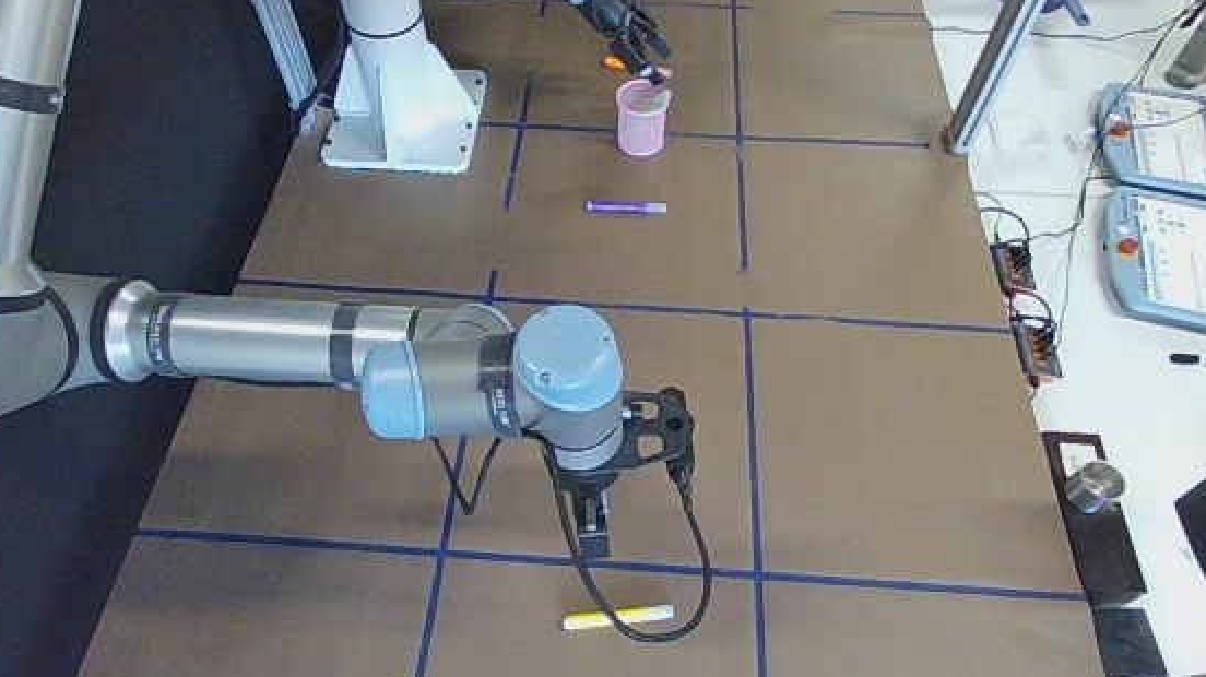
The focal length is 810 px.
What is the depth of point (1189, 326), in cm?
134.5
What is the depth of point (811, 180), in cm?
140.2
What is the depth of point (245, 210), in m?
1.488
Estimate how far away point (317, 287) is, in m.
1.265
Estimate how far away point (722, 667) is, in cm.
94.5
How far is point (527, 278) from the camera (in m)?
1.274
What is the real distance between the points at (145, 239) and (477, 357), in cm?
81.9
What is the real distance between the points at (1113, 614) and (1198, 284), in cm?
64.9
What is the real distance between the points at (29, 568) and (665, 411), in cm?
83.0
